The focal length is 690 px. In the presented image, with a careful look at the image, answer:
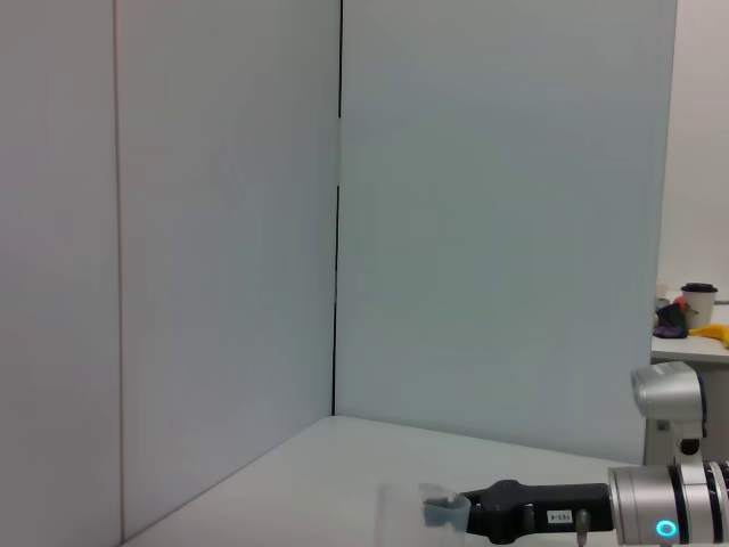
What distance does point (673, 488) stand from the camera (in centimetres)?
48.8

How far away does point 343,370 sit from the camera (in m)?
0.947

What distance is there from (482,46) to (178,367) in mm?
515

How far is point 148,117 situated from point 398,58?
39.3 cm

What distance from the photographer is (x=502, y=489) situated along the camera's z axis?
533 mm

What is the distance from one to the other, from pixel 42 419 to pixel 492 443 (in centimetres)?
53.2

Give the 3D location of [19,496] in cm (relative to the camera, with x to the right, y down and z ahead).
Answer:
(-23.9, 15.6, 49.7)

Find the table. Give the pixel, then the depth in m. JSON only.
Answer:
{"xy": [342, 479], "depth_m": 0.744}

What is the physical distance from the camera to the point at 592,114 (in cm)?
79.5

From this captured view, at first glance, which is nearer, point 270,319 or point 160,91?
point 160,91

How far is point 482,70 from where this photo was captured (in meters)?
0.838

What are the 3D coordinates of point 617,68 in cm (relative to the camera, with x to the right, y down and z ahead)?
(29.1, -23.2, 78.2)

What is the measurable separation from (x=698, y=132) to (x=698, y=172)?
0.124 metres

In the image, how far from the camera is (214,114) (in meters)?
0.672

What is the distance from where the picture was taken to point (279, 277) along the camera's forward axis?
804 mm

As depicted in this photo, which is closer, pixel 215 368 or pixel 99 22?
pixel 99 22

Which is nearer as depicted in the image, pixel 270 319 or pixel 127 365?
pixel 127 365

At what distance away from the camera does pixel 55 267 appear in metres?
0.511

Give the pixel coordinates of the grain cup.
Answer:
(442, 507)
